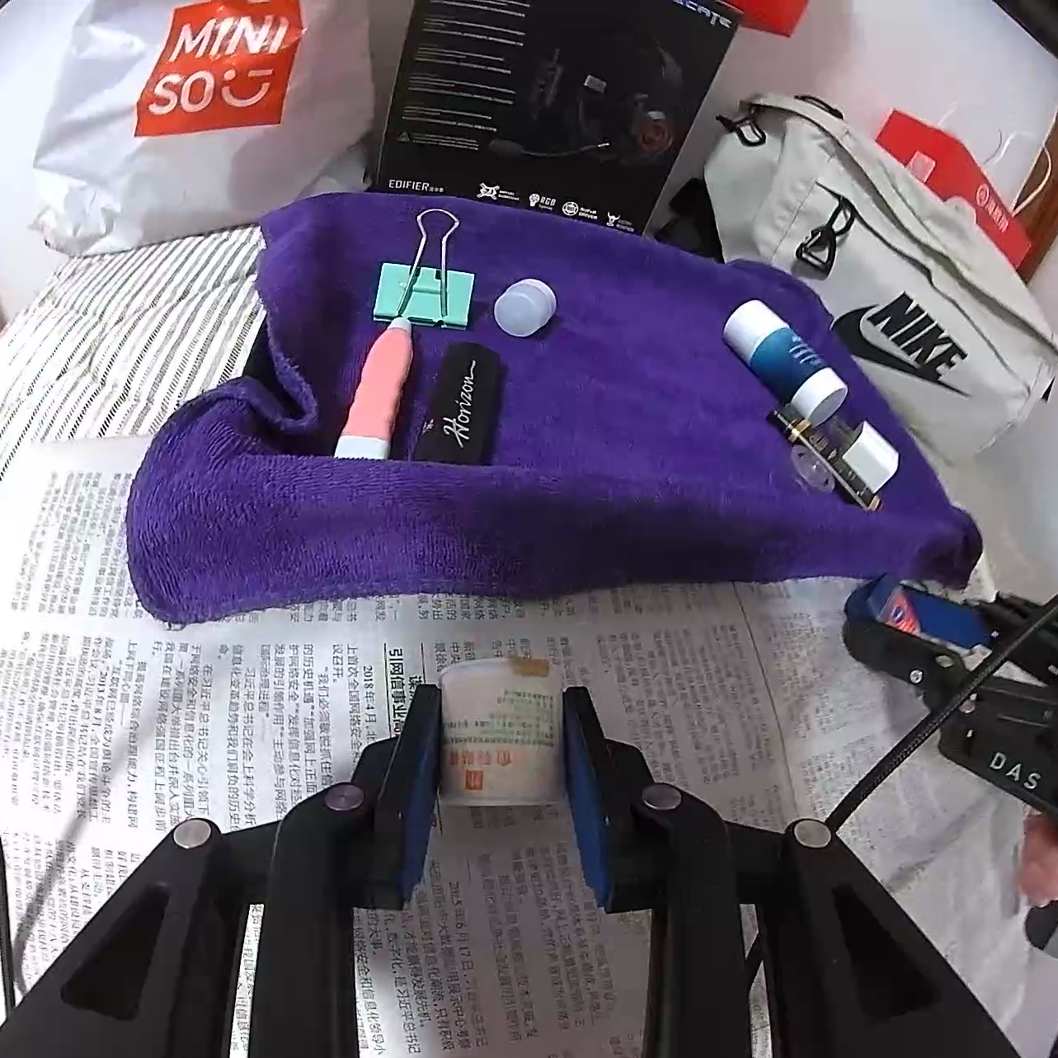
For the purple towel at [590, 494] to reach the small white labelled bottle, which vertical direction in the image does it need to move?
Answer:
down
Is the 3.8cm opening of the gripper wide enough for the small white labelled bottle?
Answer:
yes
